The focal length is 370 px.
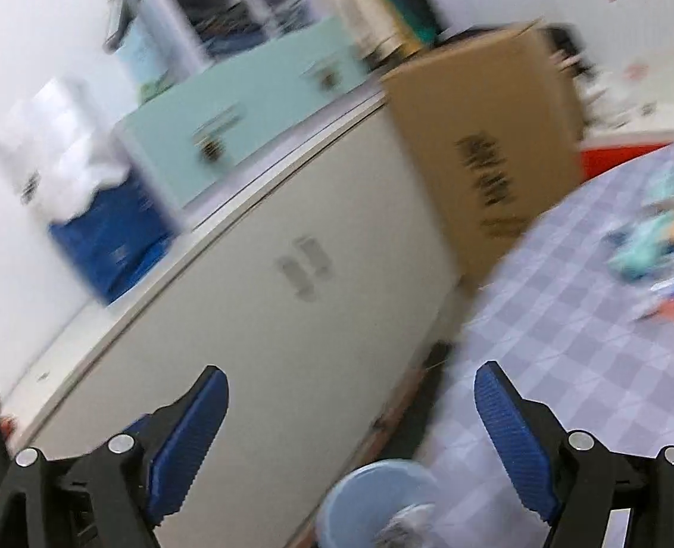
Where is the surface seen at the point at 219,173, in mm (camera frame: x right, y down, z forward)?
(-263, -224, 769)

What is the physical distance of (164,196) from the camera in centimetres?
69.5

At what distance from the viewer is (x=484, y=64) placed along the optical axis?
0.709 m

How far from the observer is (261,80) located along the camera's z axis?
810 millimetres

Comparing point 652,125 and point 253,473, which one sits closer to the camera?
point 253,473

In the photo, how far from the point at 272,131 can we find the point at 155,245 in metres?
0.392

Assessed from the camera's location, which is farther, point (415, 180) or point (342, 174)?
point (415, 180)

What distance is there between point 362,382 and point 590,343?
811mm

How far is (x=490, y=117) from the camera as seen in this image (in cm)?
80.5

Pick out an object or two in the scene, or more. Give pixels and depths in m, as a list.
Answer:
- pale blue bin (380, 523): 0.726 m

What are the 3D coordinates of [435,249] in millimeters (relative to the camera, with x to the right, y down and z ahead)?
(324, -80, 1180)

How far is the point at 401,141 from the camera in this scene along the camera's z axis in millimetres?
1042

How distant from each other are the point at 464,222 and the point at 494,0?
37.41 inches

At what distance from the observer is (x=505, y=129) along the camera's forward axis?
0.804 meters

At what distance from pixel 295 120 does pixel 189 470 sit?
931mm

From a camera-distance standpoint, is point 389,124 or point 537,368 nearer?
point 537,368

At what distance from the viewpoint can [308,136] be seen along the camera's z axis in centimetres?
93.3

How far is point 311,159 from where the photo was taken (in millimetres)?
817
